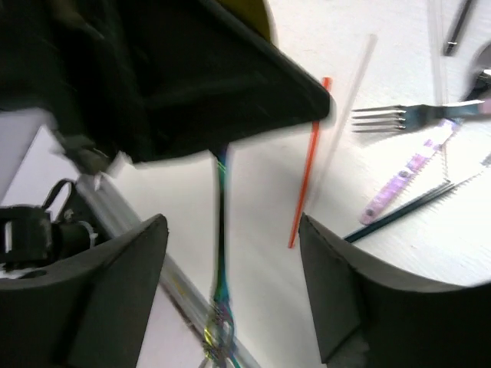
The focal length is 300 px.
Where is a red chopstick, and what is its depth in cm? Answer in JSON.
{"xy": [316, 132], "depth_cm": 32.6}
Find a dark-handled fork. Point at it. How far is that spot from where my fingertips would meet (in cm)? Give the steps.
Where the fingertips would meet: at (232, 222), depth ~ 14.9 cm
Dark-handled fork: at (389, 119), depth ~ 29.1 cm
Forward = object depth - fingertip depth = 29.1 - 14.9 = 14.2 cm
Right of the fingertips ~ 14.6 cm
Down from the fingertips ~ -8.4 cm
Distance = sqrt(forward**2 + right**2 + down**2) = sqrt(14.2**2 + 14.6**2 + (-8.4)**2) = 22.0 cm
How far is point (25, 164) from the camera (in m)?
0.63
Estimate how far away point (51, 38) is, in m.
0.09
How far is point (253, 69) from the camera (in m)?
0.12
